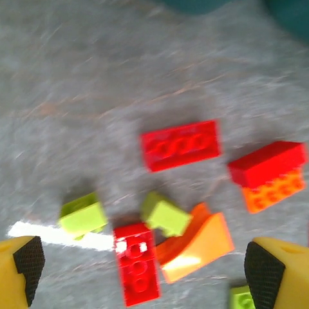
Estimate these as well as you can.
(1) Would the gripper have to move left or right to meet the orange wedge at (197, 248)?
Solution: right
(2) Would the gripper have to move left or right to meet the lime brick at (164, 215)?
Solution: right
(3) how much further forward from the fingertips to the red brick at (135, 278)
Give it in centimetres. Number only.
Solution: 7.8
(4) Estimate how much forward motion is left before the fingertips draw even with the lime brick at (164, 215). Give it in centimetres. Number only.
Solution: 9.1
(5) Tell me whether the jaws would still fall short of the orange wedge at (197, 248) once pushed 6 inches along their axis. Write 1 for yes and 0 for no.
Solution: 0
